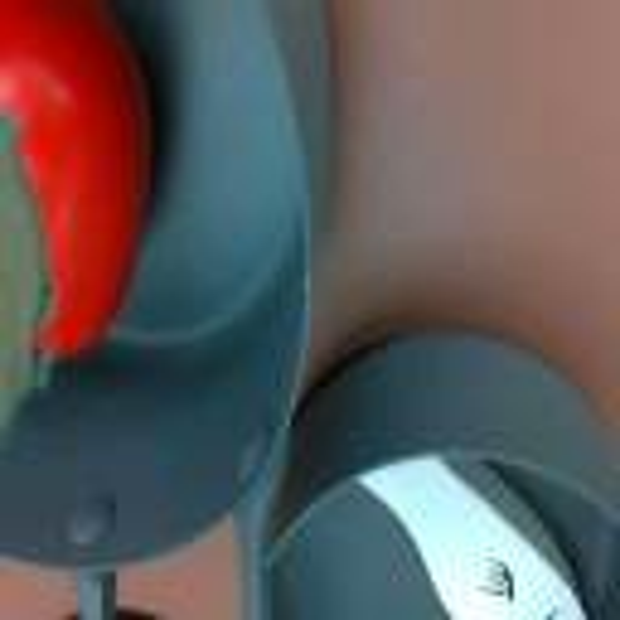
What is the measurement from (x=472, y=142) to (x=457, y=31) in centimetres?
2.5

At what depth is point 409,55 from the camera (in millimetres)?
178

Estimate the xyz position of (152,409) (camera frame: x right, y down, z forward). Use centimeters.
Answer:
(-5.0, 2.2, 19.0)

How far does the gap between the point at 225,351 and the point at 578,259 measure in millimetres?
117

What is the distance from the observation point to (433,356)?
18.9 cm

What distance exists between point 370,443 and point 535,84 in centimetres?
9.6

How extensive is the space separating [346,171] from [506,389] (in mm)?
70

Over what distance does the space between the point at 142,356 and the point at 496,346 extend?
4.64 inches

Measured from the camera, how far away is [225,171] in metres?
0.187

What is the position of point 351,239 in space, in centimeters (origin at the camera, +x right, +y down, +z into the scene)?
(1.4, -1.9, 19.3)

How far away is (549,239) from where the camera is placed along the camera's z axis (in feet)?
0.630

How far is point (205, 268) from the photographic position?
19.5 centimetres

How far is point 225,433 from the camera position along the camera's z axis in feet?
0.552

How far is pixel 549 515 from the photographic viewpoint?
218 mm

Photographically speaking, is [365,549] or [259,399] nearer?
[259,399]

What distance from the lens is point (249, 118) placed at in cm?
18.1

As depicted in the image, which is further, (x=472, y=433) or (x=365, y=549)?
(x=365, y=549)

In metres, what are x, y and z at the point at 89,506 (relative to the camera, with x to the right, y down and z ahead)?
(-0.064, 0.042, 0.174)

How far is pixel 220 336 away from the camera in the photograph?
0.194m

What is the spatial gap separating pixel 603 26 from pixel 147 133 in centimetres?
13.8
